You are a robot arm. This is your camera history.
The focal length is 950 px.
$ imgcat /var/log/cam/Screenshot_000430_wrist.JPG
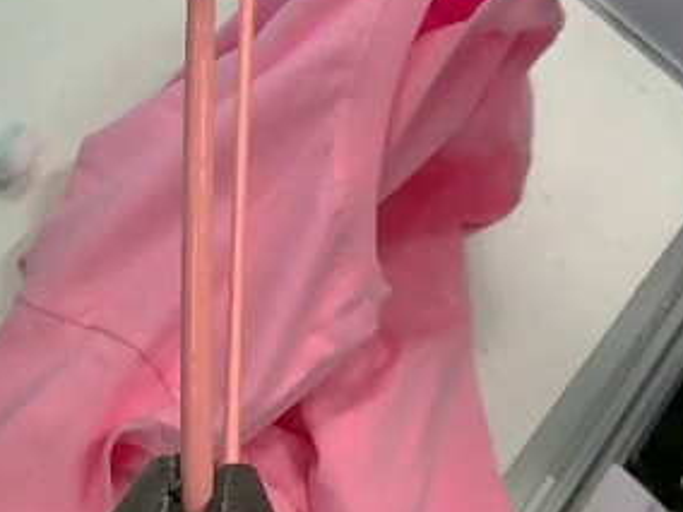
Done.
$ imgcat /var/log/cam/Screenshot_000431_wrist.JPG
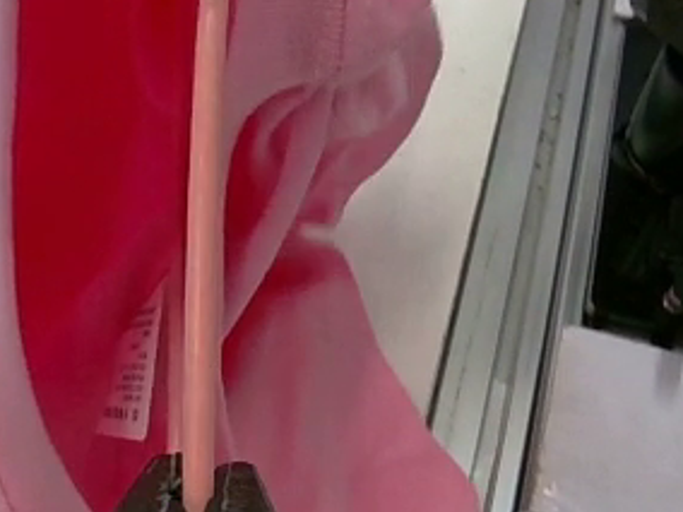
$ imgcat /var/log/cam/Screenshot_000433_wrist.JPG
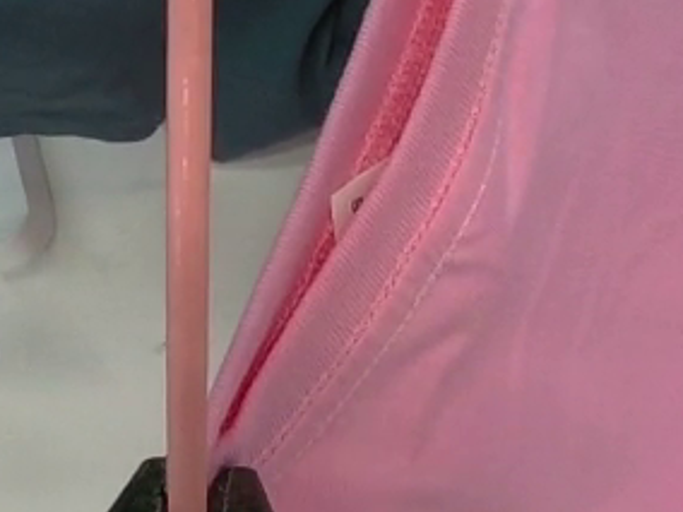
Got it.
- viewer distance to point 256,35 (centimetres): 36.1
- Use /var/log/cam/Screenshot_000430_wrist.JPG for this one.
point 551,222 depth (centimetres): 65.5
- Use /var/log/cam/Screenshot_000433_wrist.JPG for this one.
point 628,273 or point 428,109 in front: point 428,109
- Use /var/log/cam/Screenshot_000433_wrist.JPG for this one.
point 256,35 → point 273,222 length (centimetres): 8.3
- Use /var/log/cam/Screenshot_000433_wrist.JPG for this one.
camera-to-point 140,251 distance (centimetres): 42.8
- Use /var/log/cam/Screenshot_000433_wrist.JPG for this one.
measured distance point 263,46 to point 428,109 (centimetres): 21.0
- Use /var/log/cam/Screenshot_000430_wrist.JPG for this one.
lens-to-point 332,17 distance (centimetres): 44.2
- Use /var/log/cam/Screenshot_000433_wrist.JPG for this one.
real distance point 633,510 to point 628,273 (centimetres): 6.4
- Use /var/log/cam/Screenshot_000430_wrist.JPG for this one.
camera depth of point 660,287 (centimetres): 66.7
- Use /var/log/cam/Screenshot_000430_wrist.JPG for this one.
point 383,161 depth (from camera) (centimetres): 44.9
